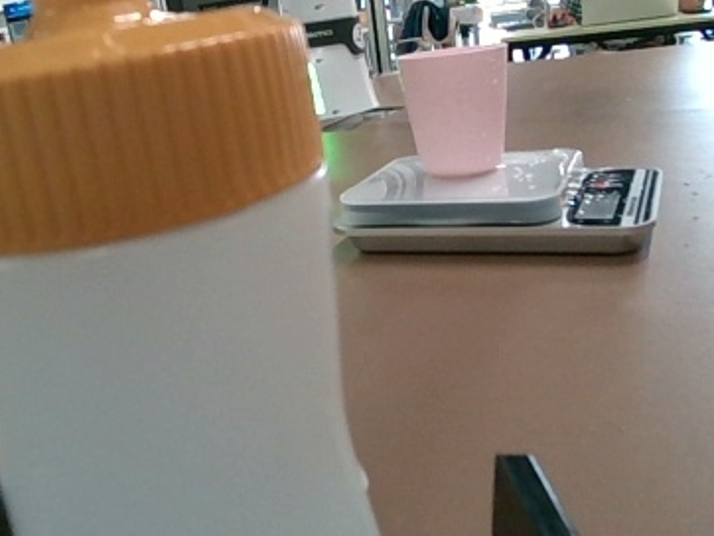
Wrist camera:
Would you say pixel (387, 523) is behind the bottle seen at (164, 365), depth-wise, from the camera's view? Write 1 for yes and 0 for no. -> 1
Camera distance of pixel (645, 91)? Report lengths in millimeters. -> 1044 millimeters
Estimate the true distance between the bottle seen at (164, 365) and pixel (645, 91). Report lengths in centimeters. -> 108 centimeters
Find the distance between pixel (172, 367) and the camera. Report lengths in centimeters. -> 8 centimeters
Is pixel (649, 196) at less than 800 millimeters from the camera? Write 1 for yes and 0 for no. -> 1
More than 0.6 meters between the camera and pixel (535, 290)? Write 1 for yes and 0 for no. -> 0
